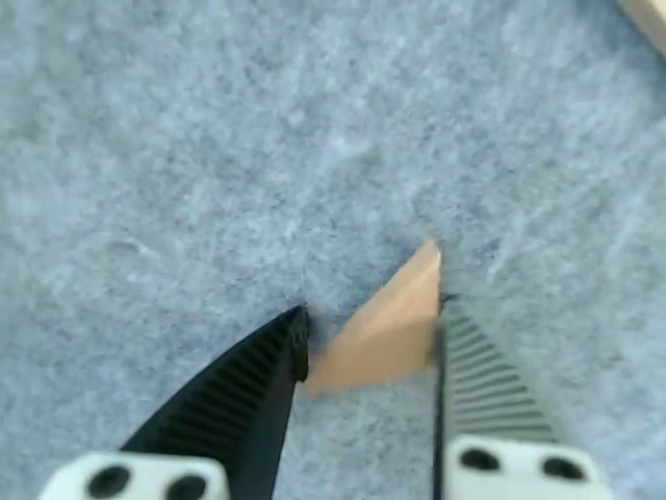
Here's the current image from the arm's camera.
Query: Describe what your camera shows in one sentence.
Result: Two gripper fingers, one black and one greyish, are on either side of a tan triangular piece on a grey, felt-like surface, with the edge of a pale tan object in the top right corner.
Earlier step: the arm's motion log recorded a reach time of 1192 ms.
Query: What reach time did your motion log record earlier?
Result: 1192 ms
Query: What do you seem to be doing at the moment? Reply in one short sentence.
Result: I seem to be picking up or placing a tan triangular piece.
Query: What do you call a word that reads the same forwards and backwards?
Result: It is called a palindrome.
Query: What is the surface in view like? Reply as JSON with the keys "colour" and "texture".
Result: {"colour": "mottled grey", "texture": "felt-like"}
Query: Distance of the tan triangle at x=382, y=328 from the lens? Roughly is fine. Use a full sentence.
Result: The distance between the lens and the tan triangle at x=382, y=328 is 11 cm.
